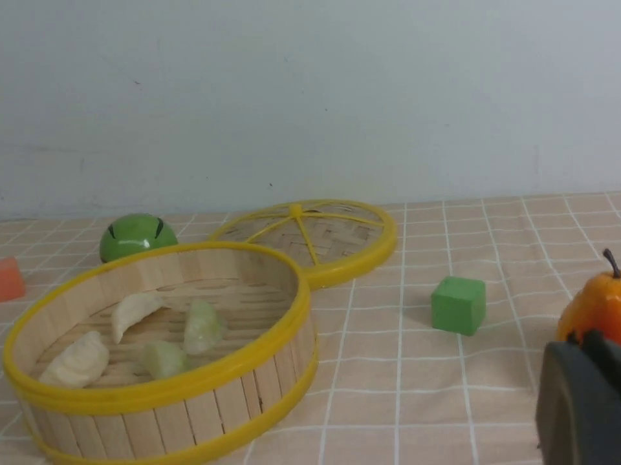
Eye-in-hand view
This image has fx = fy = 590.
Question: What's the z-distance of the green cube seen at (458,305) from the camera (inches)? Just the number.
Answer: 18

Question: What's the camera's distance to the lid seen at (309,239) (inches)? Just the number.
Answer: 25

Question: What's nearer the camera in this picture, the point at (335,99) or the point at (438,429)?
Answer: point at (438,429)

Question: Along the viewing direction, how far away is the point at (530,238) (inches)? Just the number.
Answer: 24

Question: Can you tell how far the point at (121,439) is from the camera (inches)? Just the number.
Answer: 15

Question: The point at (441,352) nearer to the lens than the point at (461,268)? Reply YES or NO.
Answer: YES

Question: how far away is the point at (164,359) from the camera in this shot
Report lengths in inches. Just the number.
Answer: 16

